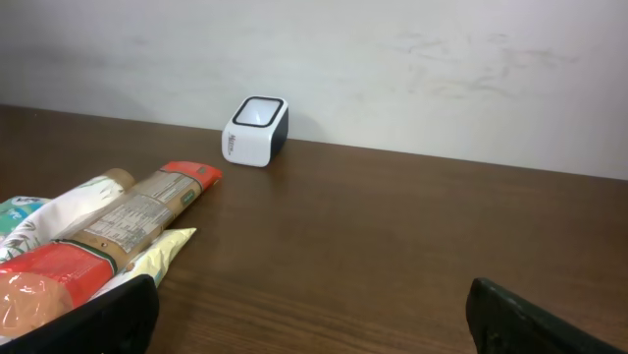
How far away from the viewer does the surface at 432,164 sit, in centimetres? Roughly 56.8cm.
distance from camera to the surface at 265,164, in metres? Roughly 0.539m.
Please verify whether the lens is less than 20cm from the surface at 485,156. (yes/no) No.
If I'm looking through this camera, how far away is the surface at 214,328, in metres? Roughly 0.275m.
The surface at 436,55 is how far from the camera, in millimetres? Roughly 517mm.
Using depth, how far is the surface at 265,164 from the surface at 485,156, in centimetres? Roughly 39.4cm.
